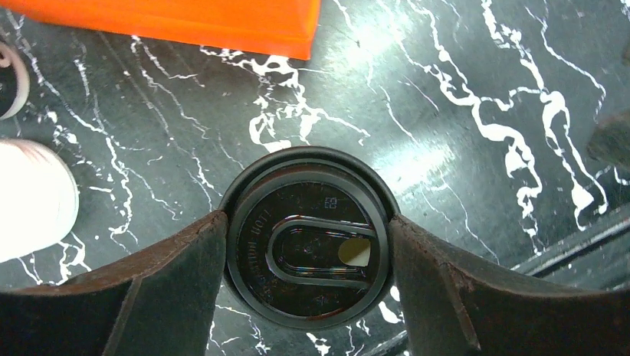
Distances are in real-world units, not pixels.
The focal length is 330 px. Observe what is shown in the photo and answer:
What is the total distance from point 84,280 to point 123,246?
0.225 meters

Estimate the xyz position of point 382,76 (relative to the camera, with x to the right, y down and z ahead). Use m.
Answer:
(0.050, -0.076, 0.248)

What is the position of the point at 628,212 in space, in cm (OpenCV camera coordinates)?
(24.9, 2.7, 26.1)

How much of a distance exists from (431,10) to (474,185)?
5.34 inches

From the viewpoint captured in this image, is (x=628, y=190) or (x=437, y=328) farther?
(x=628, y=190)

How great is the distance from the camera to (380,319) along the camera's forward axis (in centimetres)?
27.7

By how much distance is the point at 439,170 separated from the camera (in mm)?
258

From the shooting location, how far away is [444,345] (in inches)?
3.48

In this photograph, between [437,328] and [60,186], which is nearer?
[437,328]

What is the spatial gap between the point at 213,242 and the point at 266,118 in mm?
144

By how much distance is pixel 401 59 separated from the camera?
0.246 m

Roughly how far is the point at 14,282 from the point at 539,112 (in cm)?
45.0

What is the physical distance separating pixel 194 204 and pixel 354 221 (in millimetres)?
170

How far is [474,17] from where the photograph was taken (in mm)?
241

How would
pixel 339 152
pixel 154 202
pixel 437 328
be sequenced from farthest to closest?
1. pixel 154 202
2. pixel 339 152
3. pixel 437 328

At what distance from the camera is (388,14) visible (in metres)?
0.242

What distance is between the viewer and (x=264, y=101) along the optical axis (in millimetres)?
252

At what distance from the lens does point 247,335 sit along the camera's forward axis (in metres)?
0.281

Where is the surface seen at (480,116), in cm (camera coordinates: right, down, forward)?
(12.5, -4.7, 25.1)

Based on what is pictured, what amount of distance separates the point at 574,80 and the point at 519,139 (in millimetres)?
57

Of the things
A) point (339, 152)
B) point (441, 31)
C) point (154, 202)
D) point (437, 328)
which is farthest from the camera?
point (154, 202)

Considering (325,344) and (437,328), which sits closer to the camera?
(437,328)

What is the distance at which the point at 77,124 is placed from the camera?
257mm
